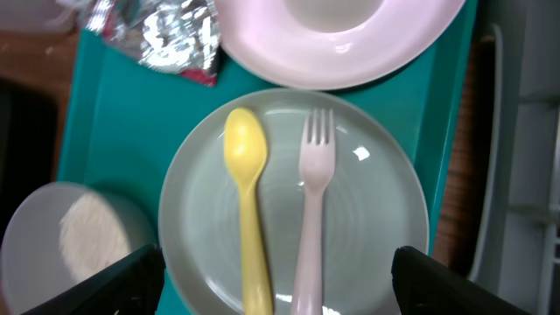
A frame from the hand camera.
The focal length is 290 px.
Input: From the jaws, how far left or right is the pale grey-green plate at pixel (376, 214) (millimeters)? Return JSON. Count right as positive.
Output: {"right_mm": 68}
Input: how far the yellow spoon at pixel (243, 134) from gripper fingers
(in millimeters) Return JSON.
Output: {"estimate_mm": 123}
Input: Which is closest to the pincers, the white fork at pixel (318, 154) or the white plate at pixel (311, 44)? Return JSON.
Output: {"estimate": "white fork"}
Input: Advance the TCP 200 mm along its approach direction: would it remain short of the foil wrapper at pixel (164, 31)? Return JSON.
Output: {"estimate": false}
